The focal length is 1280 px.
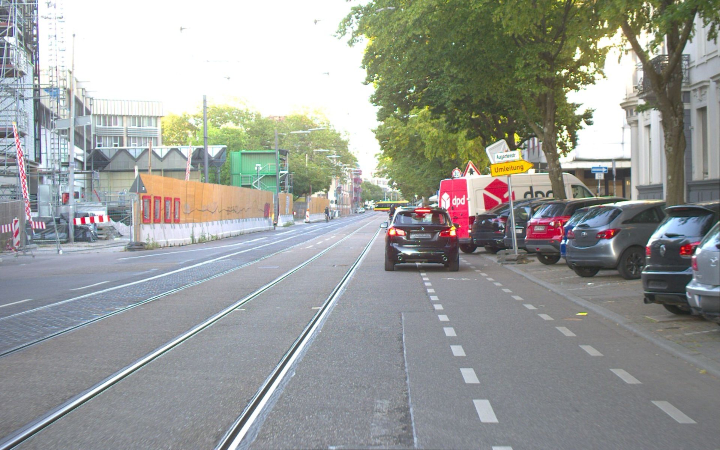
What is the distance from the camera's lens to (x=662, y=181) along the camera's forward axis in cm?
4857

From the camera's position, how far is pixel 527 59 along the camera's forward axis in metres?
36.1

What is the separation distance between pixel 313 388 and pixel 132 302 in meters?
11.1

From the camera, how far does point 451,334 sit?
15.4m

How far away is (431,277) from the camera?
2820cm

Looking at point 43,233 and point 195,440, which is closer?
point 195,440

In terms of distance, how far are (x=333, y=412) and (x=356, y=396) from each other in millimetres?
698

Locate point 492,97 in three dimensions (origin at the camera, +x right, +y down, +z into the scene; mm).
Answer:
(4250, -3849, 40368)

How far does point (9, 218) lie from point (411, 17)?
922 inches

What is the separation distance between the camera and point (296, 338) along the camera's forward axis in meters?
15.0

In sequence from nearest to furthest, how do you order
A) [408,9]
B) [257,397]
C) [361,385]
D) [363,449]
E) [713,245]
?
[363,449] < [257,397] < [361,385] < [713,245] < [408,9]

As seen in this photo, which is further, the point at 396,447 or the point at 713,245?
the point at 713,245

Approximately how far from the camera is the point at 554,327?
53.3 feet

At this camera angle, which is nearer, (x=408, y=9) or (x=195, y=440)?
(x=195, y=440)

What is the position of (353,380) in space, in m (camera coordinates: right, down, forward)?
(-0.04, 1.42, 11.43)

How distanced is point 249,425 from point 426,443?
1368mm

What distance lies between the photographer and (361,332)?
15891 mm

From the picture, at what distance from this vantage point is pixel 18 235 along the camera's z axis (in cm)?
4999

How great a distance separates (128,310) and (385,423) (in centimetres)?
1105

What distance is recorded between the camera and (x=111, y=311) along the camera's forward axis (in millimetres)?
19336

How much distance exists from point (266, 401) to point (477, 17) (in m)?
24.9

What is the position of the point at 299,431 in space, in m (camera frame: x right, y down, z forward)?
(-0.40, 1.45, 8.91)

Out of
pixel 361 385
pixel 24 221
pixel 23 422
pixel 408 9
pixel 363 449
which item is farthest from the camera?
pixel 24 221
